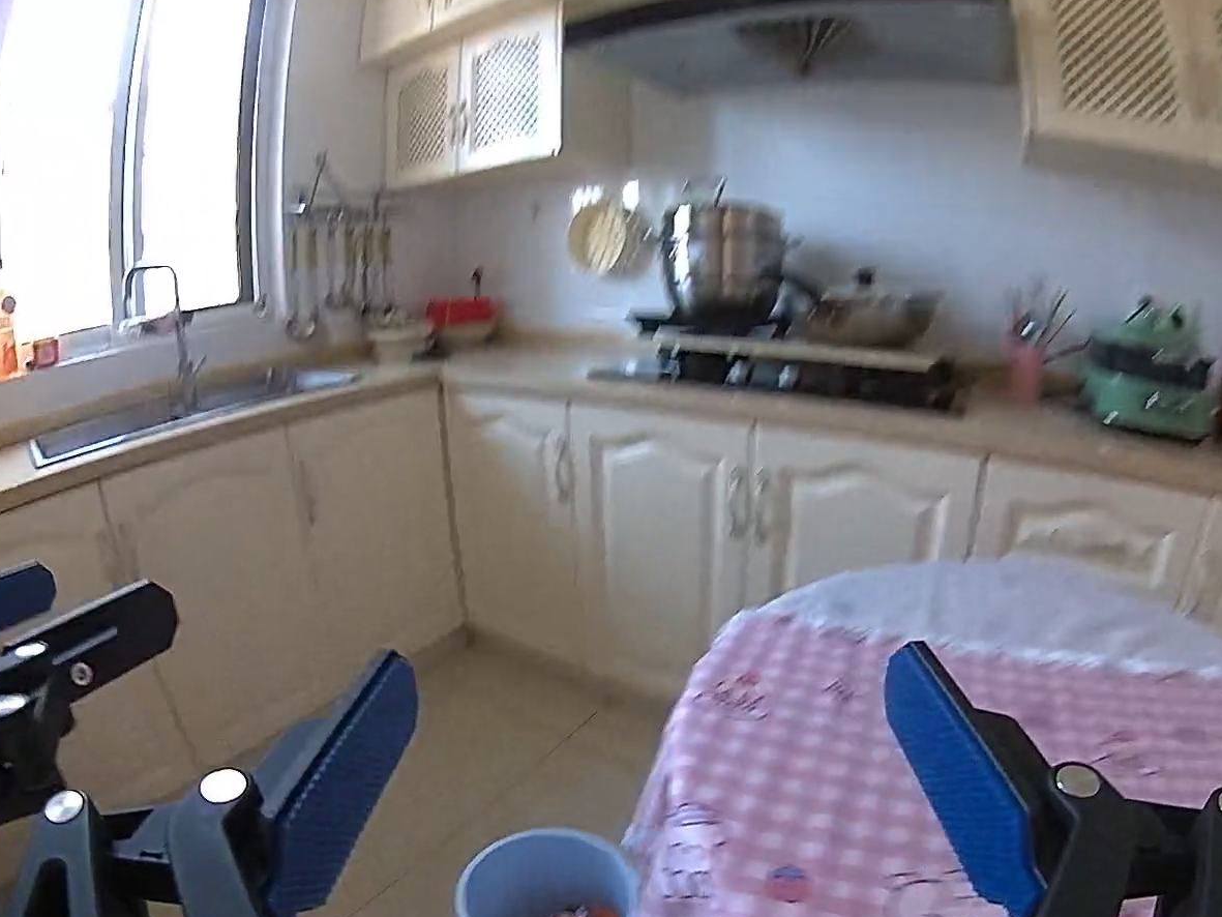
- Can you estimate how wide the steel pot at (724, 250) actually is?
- ~10.7 inches
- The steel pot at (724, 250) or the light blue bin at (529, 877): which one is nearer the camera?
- the light blue bin
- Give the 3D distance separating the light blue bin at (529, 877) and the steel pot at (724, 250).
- ~48.6 inches
